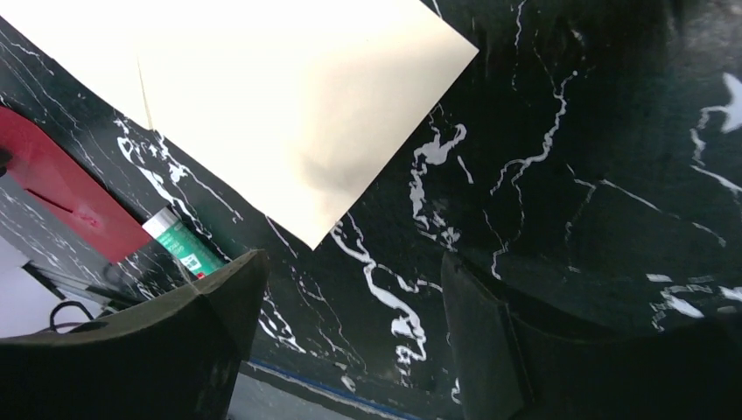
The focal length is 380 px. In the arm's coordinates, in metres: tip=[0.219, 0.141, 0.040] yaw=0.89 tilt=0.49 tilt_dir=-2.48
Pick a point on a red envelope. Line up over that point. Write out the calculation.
Red envelope: pixel (52, 178)
Spot straight below the gripper: (382, 214)
Gap right in the picture ≈ -0.300 m
Gap up in the picture ≈ -0.084 m, ignoring height (the point only appears above the landing spot because of the viewpoint)
Picture right, in the arm's axes = (cos(yaw), sin(yaw)) = (cos(0.89), sin(0.89)) = (0.629, 0.777)
Picture up, in the arm's axes = (-sin(yaw), cos(yaw)) = (-0.777, 0.629)
Move = gap right × picture right + gap up × picture up = -0.300 × (0.629, 0.777) + (-0.084) × (-0.777, 0.629) = (-0.123, -0.286) m
Target = tip + move = (0.219, 0.141) + (-0.123, -0.286) = (0.096, -0.145) m
Distance to move = √((-0.123)² + (-0.286)²) = 0.311 m
Lined up already (within 0.02 m)? 0.311 ≥ 0.02, so no
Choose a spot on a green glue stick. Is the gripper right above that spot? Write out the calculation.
Green glue stick: pixel (163, 227)
Spot straight below the gripper: (382, 214)
Gap right in the picture ≈ -0.151 m
Gap up in the picture ≈ -0.064 m
Picture right, in the arm's axes = (cos(yaw), sin(yaw)) = (cos(0.89), sin(0.89)) = (0.629, 0.777)
Picture up, in the arm's axes = (-sin(yaw), cos(yaw)) = (-0.777, 0.629)
Move = gap right × picture right + gap up × picture up = -0.151 × (0.629, 0.777) + (-0.064) × (-0.777, 0.629) = (-0.045, -0.158) m
Target = tip + move = (0.219, 0.141) + (-0.045, -0.158) = (0.174, -0.017) m
Distance to move = √((-0.045)² + (-0.158)²) = 0.164 m
Lined up (within 0.02 m)? 0.164 ≥ 0.02, so no
